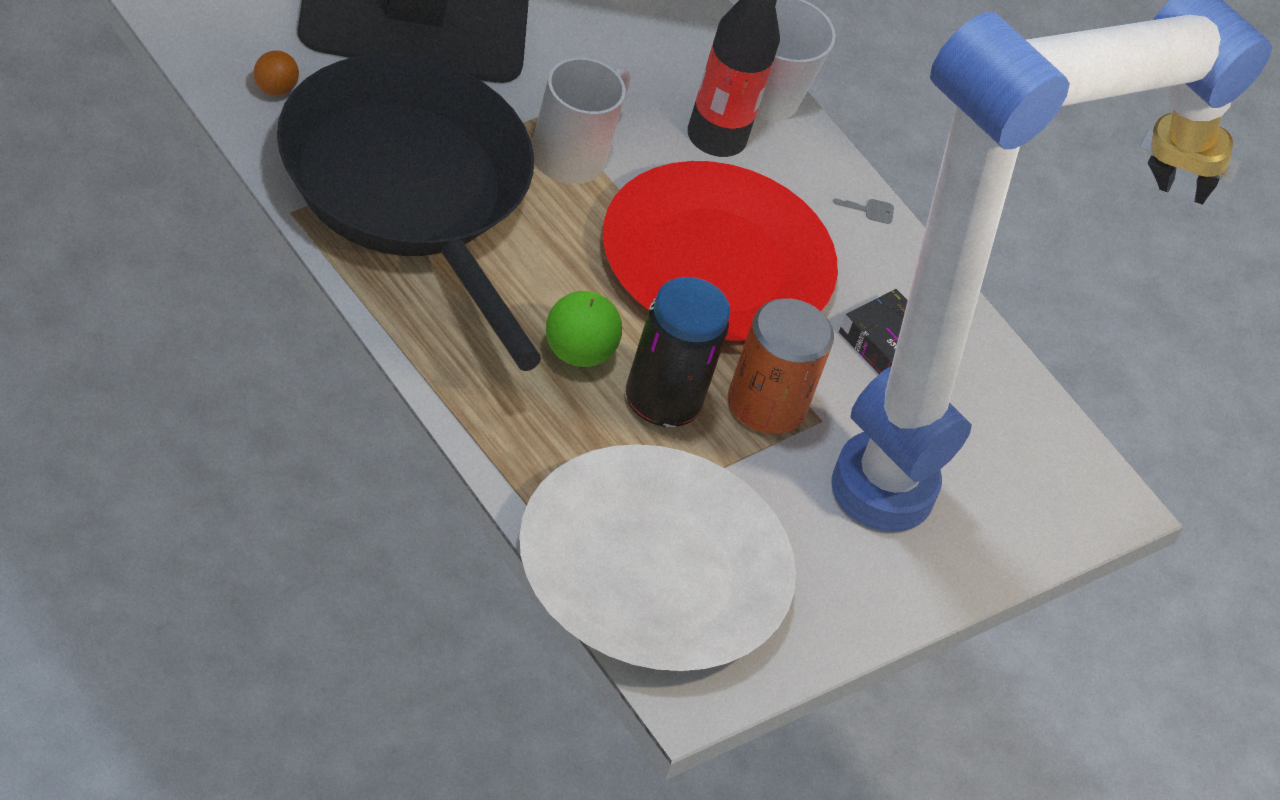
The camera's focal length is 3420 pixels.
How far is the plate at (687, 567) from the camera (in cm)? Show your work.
Actual span ≈ 24.1 cm
Edges: (525, 511), (790, 604)
Apparent span = √((790 - 525)² + (604 - 511)²) = 281 px
Depth = focal length · actual span / apparent span = 3420 · 24.1 / 281 = 293.3 cm
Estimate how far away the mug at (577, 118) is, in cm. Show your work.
Actual span ≈ 11.7 cm
Edges: (561, 181), (594, 60)
Apparent span = √((594 - 561)² + (181 - 60)²) = 125 px
Depth = focal length · actual span / apparent span = 3420 · 11.7 / 125 = 320.1 cm
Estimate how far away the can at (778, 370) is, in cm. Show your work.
Actual span ≈ 12.6 cm
Edges: (757, 431), (803, 301)
Apparent span = √((803 - 757)² + (431 - 301)²) = 138 px
Depth = focal length · actual span / apparent span = 3420 · 12.6 / 138 = 312.3 cm
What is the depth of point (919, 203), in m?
4.41
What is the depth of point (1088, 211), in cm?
446.8
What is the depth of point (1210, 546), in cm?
413.7
